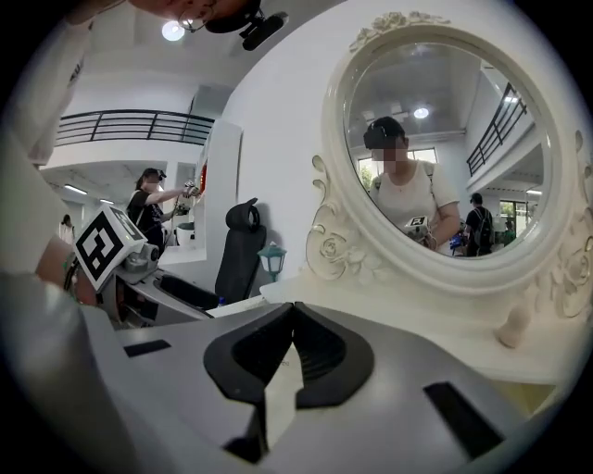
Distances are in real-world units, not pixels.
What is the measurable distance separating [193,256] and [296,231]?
37.73 inches

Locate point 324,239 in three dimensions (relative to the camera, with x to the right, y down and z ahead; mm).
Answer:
(64, 13, 326)

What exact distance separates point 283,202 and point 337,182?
1.179ft

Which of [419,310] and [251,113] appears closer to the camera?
[419,310]

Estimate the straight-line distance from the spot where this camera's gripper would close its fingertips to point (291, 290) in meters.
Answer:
0.242

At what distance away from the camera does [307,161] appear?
494 mm

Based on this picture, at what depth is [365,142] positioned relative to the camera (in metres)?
0.266

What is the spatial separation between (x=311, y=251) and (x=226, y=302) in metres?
0.626

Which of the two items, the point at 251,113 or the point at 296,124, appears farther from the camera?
the point at 251,113

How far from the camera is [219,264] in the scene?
962 mm

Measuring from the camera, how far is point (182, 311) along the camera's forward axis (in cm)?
10.1

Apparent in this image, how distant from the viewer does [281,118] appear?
0.612m

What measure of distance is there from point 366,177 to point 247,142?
1.050 m

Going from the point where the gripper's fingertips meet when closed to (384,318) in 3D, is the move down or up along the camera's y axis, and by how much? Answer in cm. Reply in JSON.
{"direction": "down", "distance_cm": 11.1}

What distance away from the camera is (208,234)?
0.913 metres

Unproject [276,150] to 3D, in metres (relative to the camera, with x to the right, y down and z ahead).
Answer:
(-0.107, -0.425, 0.645)

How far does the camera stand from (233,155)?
1.012 m

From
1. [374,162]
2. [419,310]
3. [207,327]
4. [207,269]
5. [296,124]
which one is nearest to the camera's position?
[207,327]

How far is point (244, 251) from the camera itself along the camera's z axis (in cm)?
65.8

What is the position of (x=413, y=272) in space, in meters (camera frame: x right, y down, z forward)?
(0.189, 0.063, 0.186)

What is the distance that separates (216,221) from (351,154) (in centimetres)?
99.2

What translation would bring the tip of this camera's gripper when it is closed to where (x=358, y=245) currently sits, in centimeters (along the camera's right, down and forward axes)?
(13.0, -2.9, 16.5)

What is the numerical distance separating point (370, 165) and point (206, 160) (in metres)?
1.279

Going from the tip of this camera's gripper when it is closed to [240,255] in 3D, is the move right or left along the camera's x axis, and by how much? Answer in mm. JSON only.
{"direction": "left", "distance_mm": 283}

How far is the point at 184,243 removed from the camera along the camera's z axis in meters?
1.769

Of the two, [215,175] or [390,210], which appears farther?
[215,175]

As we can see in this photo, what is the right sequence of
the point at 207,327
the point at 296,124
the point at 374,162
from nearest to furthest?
1. the point at 207,327
2. the point at 374,162
3. the point at 296,124
